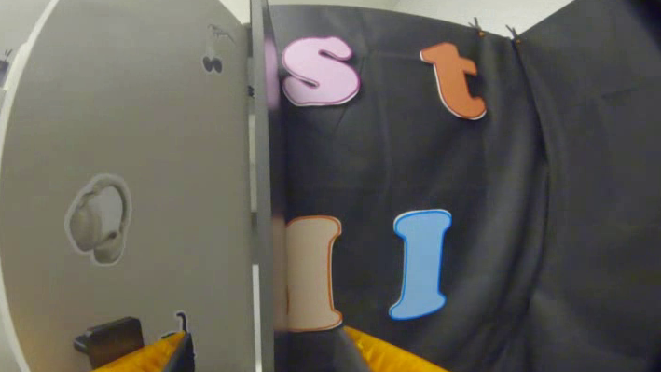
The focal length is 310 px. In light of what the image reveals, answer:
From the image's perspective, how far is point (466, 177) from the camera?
743mm

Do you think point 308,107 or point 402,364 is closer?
point 402,364

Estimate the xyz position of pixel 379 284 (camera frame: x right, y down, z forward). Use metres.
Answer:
(0.132, 0.271, 0.702)

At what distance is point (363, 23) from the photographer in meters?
0.760

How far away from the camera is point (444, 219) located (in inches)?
28.62

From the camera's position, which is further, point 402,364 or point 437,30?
point 437,30

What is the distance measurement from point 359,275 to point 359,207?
0.611 ft

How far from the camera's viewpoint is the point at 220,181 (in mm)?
252

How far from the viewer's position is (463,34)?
80.6 cm

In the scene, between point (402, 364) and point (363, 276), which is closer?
point (402, 364)

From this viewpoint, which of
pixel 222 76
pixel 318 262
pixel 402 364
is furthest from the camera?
pixel 318 262

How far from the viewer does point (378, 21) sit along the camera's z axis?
0.768 meters

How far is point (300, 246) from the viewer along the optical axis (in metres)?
0.680

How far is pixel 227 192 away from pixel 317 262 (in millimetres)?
468

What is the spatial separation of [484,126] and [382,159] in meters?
0.344

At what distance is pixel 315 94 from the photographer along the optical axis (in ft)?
2.346

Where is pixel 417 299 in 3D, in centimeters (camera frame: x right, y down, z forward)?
(24.0, 32.3, 71.0)

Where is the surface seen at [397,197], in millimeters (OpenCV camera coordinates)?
(165, 28, 717)

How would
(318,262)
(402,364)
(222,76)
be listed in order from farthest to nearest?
(318,262) > (222,76) > (402,364)

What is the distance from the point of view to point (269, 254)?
0.996 ft

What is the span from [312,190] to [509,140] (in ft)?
1.992

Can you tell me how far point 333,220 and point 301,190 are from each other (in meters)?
0.108

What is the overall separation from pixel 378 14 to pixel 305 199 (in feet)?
2.208
